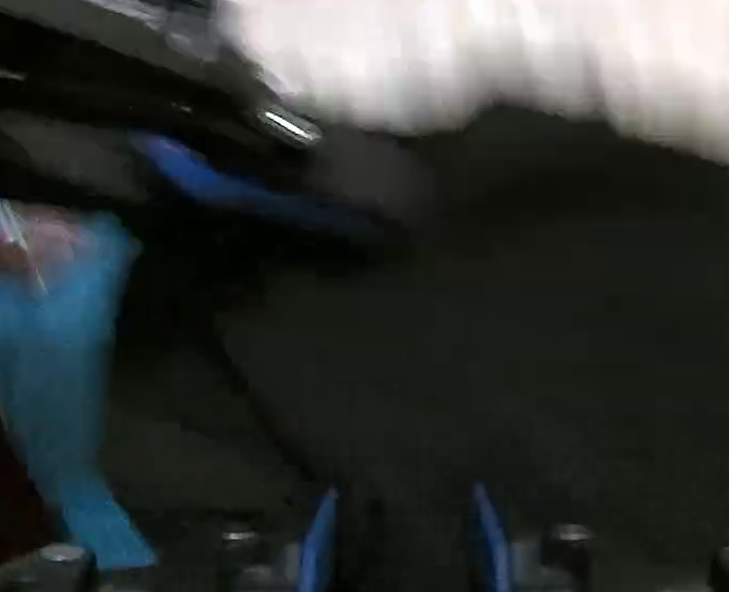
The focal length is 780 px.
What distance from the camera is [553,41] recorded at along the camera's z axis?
379 mm

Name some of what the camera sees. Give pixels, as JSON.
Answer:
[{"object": "pants", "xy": [684, 376]}]

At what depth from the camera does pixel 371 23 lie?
45.7cm

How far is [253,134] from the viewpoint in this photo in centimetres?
16.5

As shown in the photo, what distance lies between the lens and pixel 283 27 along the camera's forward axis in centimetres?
49.0

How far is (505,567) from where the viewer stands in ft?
0.305
